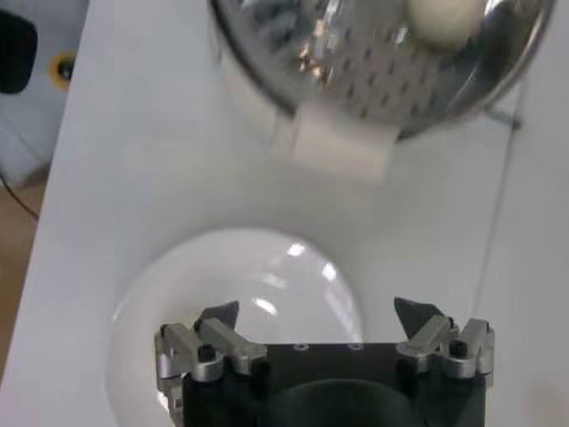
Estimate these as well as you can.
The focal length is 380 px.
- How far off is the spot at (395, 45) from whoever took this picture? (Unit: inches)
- 14.3 inches
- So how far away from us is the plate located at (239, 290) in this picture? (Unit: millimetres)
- 474 millimetres
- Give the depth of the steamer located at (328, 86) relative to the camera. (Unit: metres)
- 0.346 metres
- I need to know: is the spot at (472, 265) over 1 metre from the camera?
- no
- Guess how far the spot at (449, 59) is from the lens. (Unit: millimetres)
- 374 millimetres
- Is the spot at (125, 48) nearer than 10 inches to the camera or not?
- no
